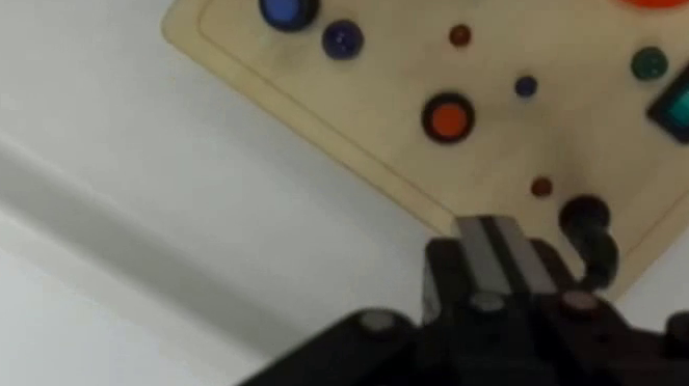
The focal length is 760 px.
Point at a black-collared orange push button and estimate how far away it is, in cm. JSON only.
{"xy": [449, 119], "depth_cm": 19.9}
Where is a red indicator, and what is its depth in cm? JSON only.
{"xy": [542, 188], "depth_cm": 20.8}
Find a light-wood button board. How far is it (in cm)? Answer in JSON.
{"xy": [383, 98], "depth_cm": 20.3}
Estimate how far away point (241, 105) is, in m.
0.24
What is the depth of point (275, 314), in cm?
25.8
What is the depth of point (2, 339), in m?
0.27
